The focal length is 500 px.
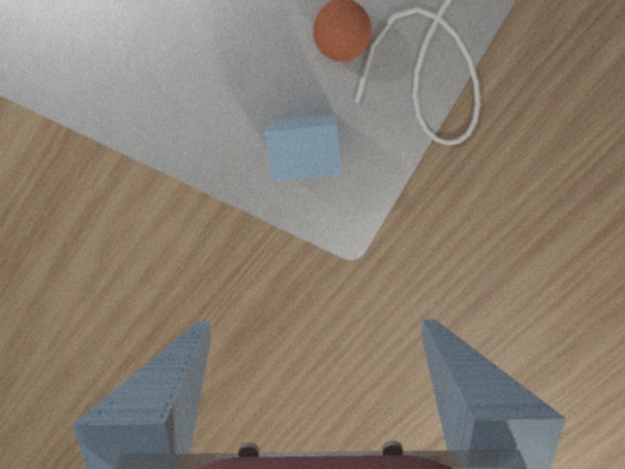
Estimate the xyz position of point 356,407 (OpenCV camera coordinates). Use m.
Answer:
(0.046, 0.180, 0.520)

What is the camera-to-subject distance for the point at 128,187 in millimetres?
436

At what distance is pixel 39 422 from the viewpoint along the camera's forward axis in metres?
0.533

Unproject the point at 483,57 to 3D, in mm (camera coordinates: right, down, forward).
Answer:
(134, -139, 392)

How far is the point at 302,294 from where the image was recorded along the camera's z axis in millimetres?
472

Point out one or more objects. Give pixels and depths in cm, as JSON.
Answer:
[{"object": "block", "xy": [303, 148], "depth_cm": 36.6}, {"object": "ball", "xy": [342, 30], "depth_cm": 34.6}]

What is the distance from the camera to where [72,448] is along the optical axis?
54.6 centimetres

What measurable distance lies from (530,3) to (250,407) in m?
0.447

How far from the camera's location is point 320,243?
1.481 feet

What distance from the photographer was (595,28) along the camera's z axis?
0.384 m

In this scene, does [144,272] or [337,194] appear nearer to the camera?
[337,194]

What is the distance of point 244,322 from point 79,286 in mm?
159

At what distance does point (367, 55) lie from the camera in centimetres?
38.9

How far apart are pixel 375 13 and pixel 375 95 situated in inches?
2.38

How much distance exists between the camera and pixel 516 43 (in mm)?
388

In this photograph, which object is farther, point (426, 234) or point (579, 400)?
point (579, 400)

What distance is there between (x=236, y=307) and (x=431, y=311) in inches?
7.30
